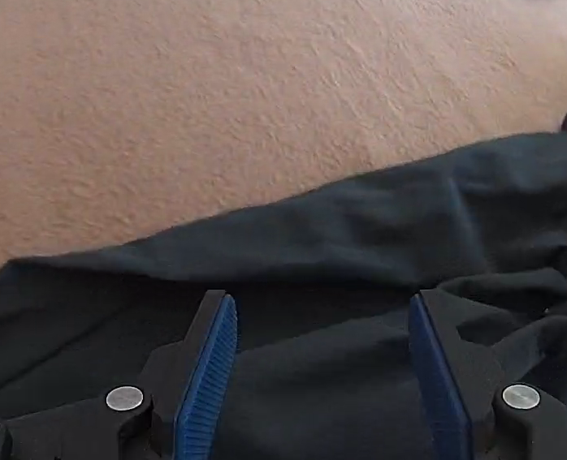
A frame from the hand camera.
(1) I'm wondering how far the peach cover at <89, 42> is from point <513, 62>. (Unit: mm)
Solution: around 228 mm
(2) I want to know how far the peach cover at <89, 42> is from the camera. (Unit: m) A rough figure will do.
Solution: around 0.19 m
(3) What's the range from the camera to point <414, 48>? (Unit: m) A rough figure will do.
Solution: around 0.24 m
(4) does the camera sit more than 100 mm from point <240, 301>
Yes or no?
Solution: yes
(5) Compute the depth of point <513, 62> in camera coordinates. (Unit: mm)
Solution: around 257 mm
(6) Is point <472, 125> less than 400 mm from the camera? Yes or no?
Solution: yes
